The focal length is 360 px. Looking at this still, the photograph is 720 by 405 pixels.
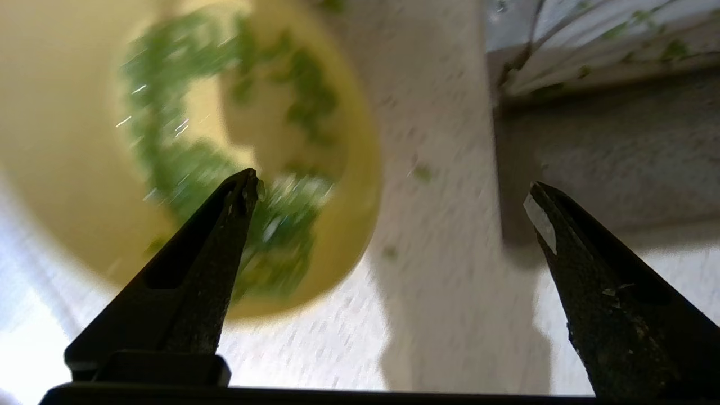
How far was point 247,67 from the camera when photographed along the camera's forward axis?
5.97 inches

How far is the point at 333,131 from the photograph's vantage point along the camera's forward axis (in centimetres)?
15.8

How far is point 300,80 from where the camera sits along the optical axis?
5.93 inches

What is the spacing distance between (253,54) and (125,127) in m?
0.069

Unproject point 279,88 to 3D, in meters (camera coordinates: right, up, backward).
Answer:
(-0.035, 0.047, -0.153)

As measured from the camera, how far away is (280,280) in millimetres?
161

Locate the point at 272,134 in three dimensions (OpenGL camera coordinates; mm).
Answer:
(-40, 29, -160)

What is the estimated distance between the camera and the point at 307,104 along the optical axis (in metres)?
0.154

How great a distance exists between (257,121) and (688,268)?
0.212 meters

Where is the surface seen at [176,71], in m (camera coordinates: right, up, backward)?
(-0.081, 0.055, -0.156)

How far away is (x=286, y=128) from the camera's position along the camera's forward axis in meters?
0.158

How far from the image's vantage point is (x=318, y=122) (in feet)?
0.510

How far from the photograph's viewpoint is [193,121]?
0.163 meters

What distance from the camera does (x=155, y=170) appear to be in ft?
0.550
